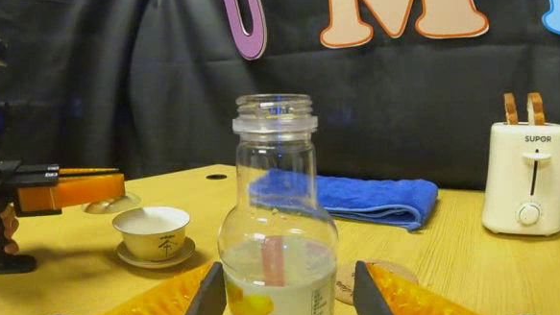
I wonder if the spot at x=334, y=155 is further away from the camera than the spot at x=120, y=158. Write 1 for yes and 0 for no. 0
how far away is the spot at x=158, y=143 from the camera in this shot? 1.088m.
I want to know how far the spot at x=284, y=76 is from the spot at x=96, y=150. 0.721m.
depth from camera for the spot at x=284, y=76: 0.749m.
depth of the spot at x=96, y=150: 0.953m.
